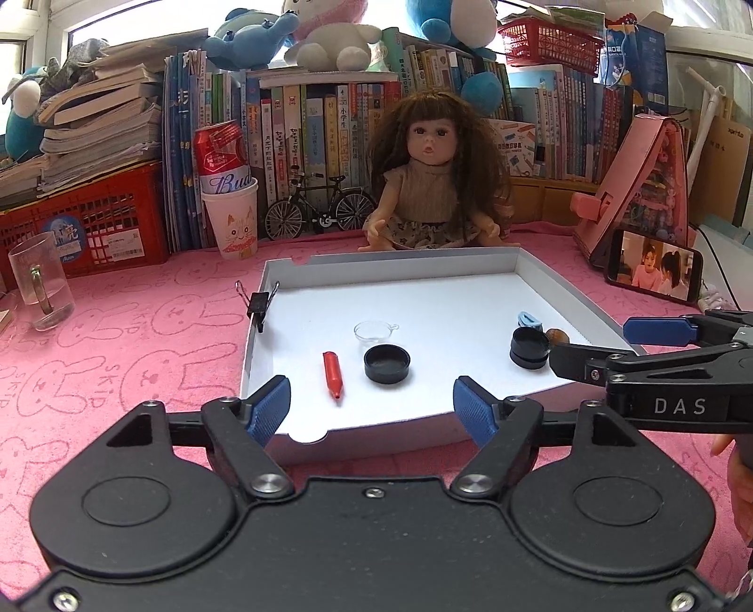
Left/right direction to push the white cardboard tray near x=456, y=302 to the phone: right.
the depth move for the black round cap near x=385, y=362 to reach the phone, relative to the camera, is farther
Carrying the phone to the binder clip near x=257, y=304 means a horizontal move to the left in the frame.
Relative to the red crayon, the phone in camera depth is farther.
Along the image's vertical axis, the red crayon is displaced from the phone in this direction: down.
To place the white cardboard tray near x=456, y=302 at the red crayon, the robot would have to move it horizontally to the left in the image.
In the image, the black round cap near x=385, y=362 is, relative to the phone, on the left.
